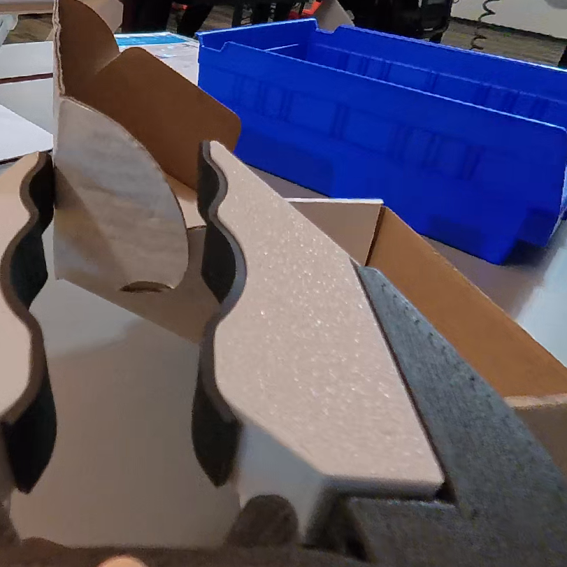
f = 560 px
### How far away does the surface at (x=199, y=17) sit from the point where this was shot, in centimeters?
approximately 324.2 cm

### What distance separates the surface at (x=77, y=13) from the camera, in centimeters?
approximately 22.4 cm

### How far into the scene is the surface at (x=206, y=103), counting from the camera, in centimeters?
approximately 27.8 cm

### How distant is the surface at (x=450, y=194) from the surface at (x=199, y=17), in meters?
approximately 3.271 m

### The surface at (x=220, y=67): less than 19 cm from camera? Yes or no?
no

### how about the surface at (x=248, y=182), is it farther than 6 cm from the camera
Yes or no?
yes

